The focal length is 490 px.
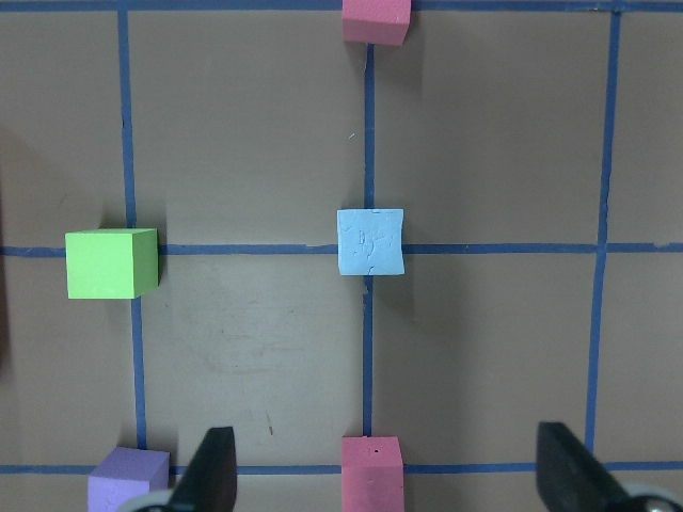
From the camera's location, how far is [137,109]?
1.614 ft

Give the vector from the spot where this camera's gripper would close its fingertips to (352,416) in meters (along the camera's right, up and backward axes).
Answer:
(-0.004, -0.112, -0.368)

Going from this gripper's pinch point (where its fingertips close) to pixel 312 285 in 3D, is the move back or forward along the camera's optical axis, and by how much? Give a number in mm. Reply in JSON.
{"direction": "forward", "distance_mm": 353}

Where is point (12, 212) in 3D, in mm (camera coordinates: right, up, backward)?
(-338, 46, -502)

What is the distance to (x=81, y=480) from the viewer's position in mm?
533

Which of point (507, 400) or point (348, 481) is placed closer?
point (348, 481)

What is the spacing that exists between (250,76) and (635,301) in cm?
45.9

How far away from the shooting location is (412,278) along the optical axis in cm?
51.4

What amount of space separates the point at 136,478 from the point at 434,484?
308 mm

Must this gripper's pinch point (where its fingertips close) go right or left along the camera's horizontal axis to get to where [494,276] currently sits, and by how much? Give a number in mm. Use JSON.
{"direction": "right", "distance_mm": 144}

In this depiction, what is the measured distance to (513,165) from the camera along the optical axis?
502 millimetres

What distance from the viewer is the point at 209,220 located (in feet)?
1.657

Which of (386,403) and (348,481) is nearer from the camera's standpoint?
(348,481)

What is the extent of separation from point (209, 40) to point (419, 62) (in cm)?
20.8

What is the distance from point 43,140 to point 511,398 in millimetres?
551

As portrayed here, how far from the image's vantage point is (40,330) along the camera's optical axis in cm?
51.5

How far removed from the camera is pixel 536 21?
487 millimetres

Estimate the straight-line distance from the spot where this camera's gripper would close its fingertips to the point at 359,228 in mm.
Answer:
300

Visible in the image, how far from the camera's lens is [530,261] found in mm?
513

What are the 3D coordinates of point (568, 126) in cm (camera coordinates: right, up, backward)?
(22.5, 13.3, -49.8)

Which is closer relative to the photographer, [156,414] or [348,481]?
[348,481]

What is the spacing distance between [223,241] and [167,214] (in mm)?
63

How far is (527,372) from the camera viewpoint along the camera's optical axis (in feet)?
1.724

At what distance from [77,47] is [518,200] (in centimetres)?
46.4

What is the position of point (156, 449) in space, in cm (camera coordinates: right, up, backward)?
(-20.2, -20.6, -53.0)
